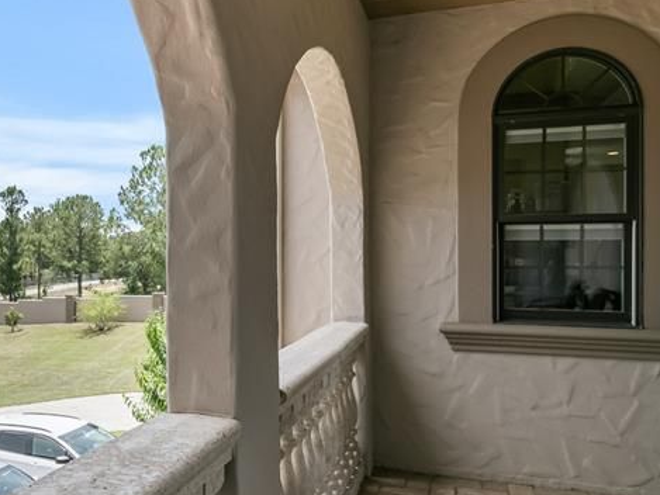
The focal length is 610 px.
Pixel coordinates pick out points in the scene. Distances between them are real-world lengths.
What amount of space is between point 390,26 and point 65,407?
1287cm

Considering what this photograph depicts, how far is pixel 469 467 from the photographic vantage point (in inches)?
151

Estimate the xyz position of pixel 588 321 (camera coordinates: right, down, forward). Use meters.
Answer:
(1.40, 0.42, 3.90)

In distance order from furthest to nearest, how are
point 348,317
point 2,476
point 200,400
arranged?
point 2,476 → point 348,317 → point 200,400

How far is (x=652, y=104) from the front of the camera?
375 cm

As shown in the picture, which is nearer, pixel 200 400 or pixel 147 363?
pixel 200 400

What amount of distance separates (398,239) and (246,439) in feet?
8.00

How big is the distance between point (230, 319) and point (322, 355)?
3.82ft

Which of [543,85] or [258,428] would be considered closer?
[258,428]

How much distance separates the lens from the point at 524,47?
381 cm

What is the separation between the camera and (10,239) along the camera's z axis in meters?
15.5

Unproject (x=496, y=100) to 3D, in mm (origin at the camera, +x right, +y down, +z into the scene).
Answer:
(908, -860, 3856)

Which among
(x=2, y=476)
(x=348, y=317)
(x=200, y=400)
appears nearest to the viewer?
(x=200, y=400)

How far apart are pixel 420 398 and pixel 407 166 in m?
1.41

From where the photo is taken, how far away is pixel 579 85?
3874 mm

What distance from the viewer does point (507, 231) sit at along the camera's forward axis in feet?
13.0

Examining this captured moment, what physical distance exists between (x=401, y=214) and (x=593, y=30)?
4.63ft

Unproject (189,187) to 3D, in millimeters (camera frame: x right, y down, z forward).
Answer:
(-362, -152, 1492)

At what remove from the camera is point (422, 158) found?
3882 mm

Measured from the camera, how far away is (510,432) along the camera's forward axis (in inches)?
151

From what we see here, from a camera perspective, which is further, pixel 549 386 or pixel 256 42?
pixel 549 386

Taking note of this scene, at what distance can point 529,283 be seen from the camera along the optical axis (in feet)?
13.0

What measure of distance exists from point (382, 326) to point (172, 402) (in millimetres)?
2472
